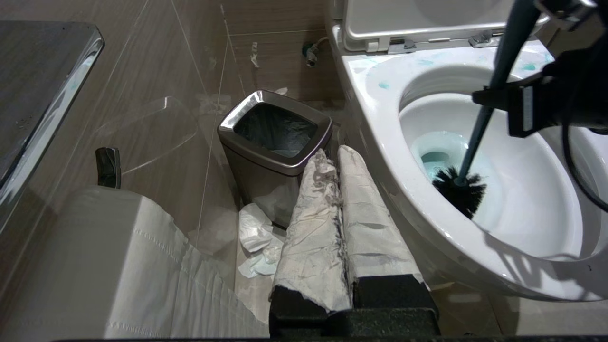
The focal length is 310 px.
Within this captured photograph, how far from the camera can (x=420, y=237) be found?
18.63 inches

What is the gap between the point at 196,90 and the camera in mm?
644

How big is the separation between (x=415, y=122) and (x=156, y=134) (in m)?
0.506

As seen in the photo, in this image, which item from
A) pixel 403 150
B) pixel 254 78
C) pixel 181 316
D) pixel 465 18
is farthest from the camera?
pixel 254 78

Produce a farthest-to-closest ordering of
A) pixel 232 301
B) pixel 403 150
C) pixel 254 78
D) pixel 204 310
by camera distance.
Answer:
pixel 254 78 → pixel 403 150 → pixel 232 301 → pixel 204 310

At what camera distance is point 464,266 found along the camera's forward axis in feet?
1.335

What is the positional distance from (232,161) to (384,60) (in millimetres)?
406

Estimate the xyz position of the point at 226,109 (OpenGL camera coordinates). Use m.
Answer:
(-0.219, 0.184, -0.869)

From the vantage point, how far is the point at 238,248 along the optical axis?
865 millimetres

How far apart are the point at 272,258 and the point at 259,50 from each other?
665 millimetres

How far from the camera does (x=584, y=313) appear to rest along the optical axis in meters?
0.732

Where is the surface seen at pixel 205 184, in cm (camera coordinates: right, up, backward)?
(-20.9, -1.9, -65.7)

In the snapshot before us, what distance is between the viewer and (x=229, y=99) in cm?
91.7

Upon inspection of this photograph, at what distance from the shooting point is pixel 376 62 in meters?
0.611

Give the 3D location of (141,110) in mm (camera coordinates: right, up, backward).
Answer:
(-223, 88, -422)

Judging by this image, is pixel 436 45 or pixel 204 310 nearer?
pixel 204 310

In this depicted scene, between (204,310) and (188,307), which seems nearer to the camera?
(188,307)

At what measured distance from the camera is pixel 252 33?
971 millimetres

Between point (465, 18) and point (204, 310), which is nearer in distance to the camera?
point (204, 310)

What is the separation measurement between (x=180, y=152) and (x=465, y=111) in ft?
1.917

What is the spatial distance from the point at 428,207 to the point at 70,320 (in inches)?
15.61

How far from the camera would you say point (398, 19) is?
0.576 metres

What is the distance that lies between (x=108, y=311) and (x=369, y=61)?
589 millimetres
